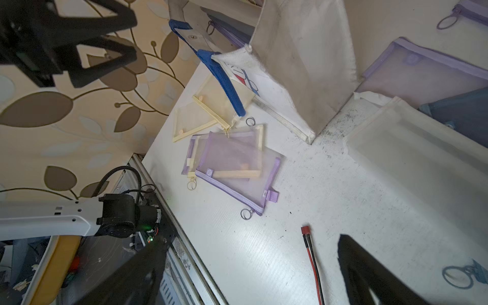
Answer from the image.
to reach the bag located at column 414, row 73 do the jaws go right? Yes.
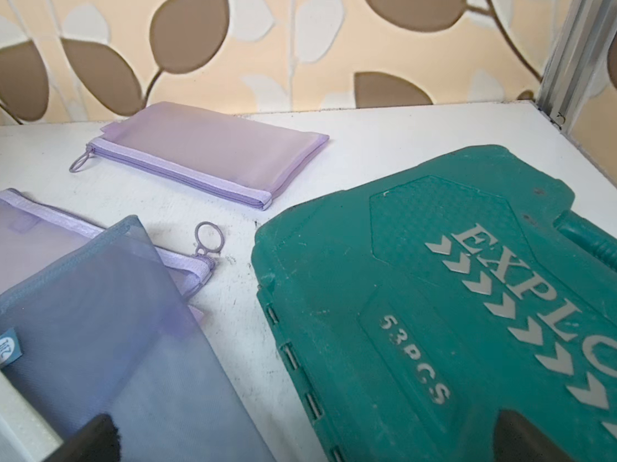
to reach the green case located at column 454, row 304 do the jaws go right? Yes.
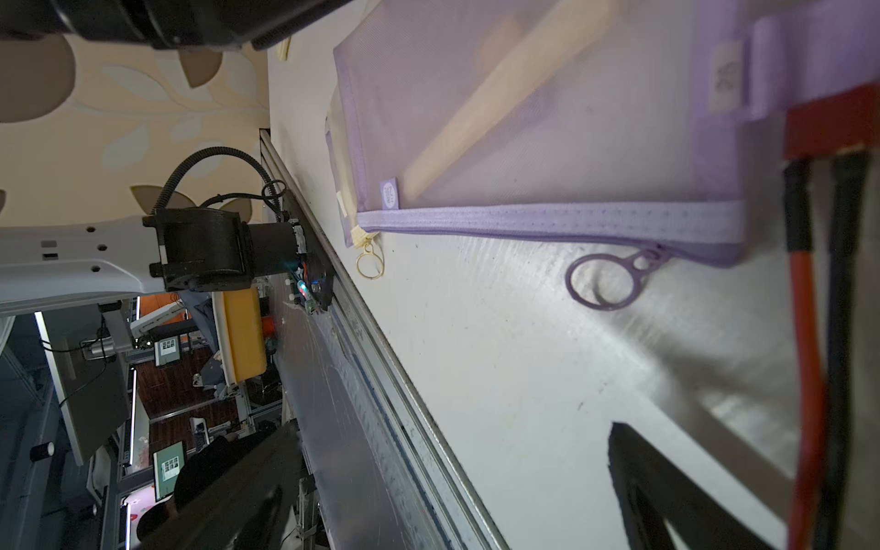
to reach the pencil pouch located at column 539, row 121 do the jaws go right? Yes.
